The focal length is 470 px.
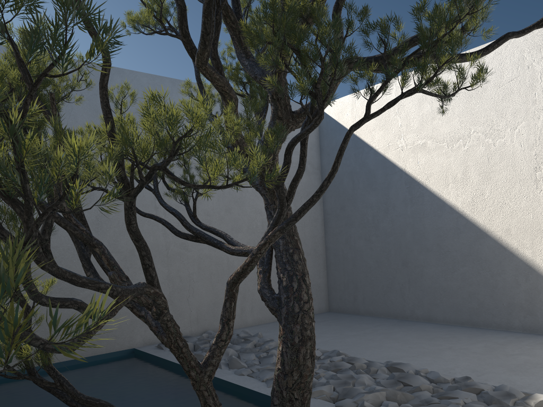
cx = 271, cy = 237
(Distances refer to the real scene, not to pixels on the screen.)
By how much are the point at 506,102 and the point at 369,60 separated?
3.30 m

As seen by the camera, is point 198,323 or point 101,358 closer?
point 101,358

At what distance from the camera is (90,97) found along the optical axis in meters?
4.42

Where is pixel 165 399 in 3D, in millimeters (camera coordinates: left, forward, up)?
(699, 3098, -1073)

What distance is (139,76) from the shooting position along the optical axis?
15.5ft

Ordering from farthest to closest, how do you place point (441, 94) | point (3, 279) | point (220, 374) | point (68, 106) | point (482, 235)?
point (482, 235) > point (68, 106) > point (220, 374) > point (441, 94) > point (3, 279)

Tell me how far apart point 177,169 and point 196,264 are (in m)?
1.04

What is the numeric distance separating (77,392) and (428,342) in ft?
10.8

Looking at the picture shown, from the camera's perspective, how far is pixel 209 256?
16.9ft

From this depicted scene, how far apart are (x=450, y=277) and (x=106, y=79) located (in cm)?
449

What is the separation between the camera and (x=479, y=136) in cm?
459

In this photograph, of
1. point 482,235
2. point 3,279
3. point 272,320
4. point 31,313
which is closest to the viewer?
point 3,279

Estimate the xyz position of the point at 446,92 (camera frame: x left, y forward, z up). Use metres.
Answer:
(-0.55, 1.49, 0.46)

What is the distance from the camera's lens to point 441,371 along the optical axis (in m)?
3.23

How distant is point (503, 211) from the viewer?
14.5 feet

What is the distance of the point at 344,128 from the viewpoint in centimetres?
594

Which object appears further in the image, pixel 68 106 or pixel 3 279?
pixel 68 106

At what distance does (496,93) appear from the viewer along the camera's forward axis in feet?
14.6

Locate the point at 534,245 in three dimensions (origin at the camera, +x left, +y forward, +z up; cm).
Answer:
(-237, 422, -7)

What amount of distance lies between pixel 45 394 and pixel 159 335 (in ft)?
7.41

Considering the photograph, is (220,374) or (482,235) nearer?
(220,374)

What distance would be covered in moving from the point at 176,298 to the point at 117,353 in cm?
79

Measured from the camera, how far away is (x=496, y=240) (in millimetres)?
4490
